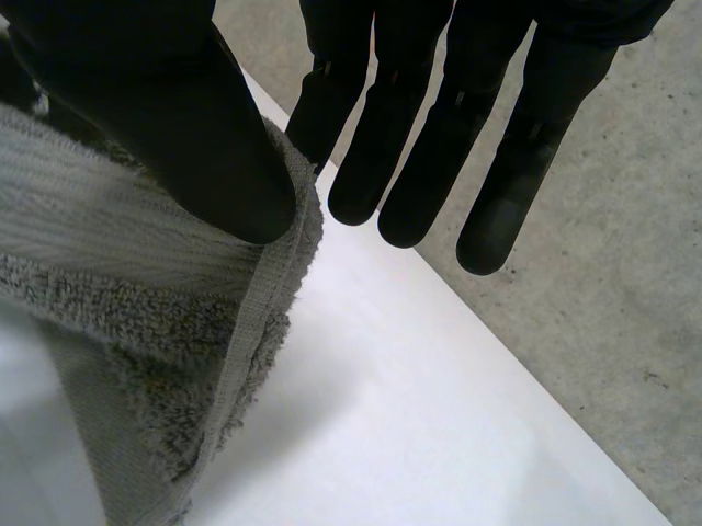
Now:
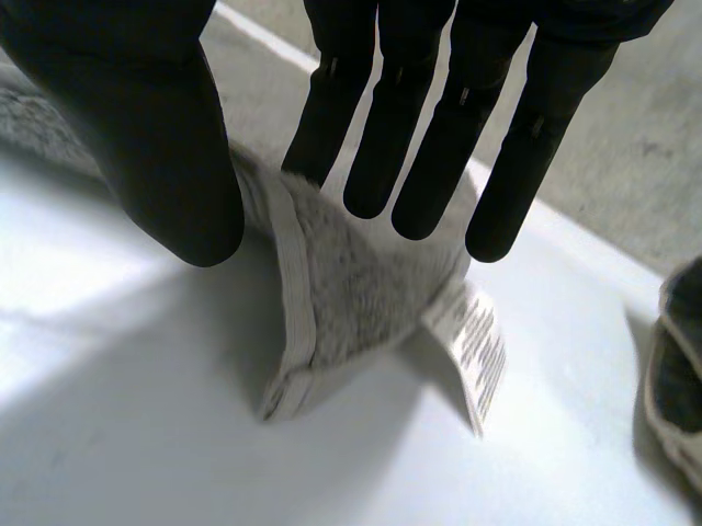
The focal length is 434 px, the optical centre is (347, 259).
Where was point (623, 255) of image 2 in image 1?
[611, 463]
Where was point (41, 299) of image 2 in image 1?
out of view
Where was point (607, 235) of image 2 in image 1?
[599, 438]
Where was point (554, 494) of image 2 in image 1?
out of view
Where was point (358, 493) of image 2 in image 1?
out of view
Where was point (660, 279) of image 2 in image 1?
[642, 497]
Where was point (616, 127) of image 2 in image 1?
[625, 349]
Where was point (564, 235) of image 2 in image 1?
[566, 441]
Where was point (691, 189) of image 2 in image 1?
[680, 422]
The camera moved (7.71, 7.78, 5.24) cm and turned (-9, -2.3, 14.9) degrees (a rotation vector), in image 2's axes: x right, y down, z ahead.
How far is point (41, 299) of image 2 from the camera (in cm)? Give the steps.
Same point in image 1: out of view, so can't triangulate
Depth by eye ≈ 10.6 cm
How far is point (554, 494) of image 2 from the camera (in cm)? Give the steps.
Same point in image 1: out of view, so can't triangulate
Depth by eye ≈ 13.0 cm
